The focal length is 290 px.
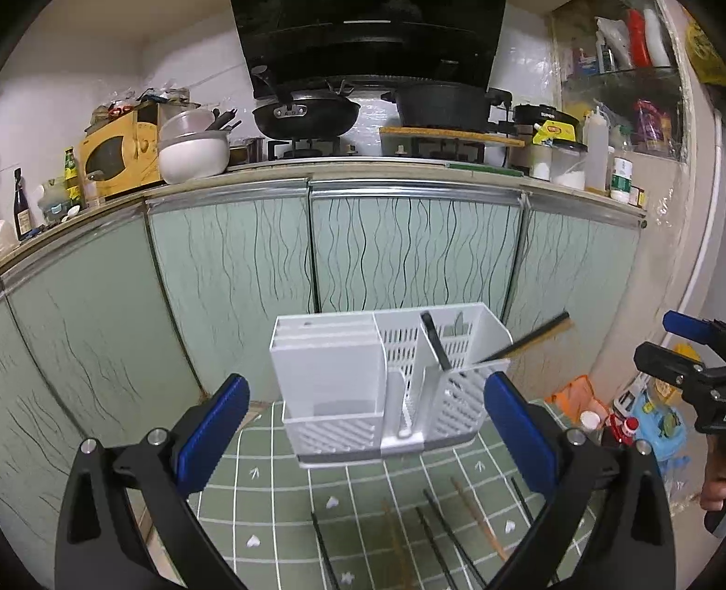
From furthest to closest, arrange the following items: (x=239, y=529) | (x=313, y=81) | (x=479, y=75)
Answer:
(x=479, y=75)
(x=313, y=81)
(x=239, y=529)

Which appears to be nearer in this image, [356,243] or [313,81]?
[356,243]

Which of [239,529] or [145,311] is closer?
[239,529]

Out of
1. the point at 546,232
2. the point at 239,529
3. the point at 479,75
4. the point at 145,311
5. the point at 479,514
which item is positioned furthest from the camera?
the point at 479,75

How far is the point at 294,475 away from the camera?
30.3 cm

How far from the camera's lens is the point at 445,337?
335mm

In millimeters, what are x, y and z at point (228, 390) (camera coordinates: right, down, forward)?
(-49, 34, 92)

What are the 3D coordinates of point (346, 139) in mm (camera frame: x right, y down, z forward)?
(-64, -604, 989)

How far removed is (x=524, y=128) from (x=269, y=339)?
1.028 metres

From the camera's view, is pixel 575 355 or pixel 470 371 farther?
pixel 575 355

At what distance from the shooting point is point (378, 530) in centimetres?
23.8

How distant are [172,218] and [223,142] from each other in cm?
22.1

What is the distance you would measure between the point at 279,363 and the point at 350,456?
0.512 feet

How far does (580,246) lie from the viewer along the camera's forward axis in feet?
1.749

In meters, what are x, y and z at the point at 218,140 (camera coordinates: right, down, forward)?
(-0.339, -0.364, 0.538)

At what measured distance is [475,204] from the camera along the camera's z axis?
1.738ft

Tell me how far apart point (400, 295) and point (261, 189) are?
379 millimetres

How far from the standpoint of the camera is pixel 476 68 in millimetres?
720

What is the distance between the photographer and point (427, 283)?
61.9 cm

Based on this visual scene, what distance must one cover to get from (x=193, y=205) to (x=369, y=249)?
422mm

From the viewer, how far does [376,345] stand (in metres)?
0.259

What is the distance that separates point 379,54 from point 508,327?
974 millimetres

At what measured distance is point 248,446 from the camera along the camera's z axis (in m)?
0.335
